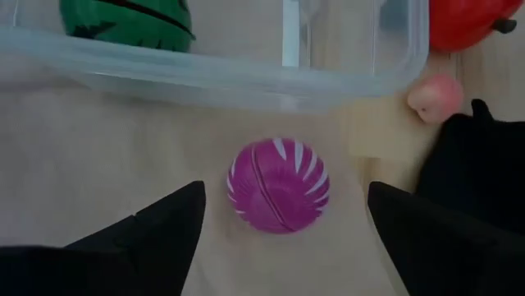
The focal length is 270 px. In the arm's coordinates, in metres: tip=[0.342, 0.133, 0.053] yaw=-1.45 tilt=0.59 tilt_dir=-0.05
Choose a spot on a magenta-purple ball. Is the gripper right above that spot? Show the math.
Magenta-purple ball: pixel (279, 185)
Spot straight below the gripper: (278, 199)
Gap right in the picture ~ 0.000 m
Gap up in the picture ~ 0.006 m
Picture right, in the arm's axes = (cos(yaw), sin(yaw)) = (cos(-1.45), sin(-1.45)) = (0.121, -0.993)
Picture up, in the arm's axes = (-sin(yaw), cos(yaw)) = (0.993, 0.121)
Move = gap right * picture right + gap up * picture up = 0.000 * (0.121, -0.993) + 0.006 * (0.993, 0.121) = (0.006, 0.001) m
New position = tip + move = (0.342, 0.133) + (0.006, 0.001) = (0.348, 0.134) m
Length of the move = sqrt(0.006**2 + 0.001**2) = 0.006 m
Lined up (within 0.02 m)? 0.006 < 0.02, so yes
